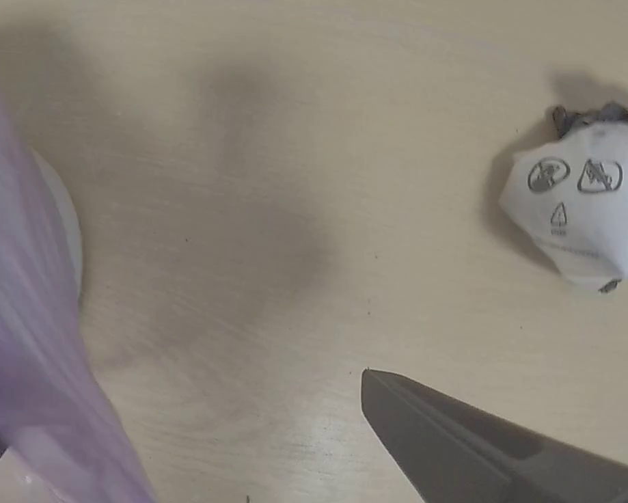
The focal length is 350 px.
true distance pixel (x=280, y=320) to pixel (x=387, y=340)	0.059 m
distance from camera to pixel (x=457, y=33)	0.238 m
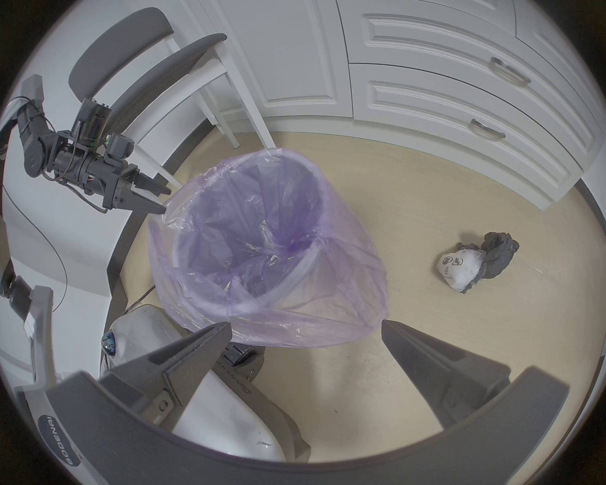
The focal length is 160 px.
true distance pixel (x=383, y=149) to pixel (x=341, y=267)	0.520 m
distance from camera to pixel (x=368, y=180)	0.443 m
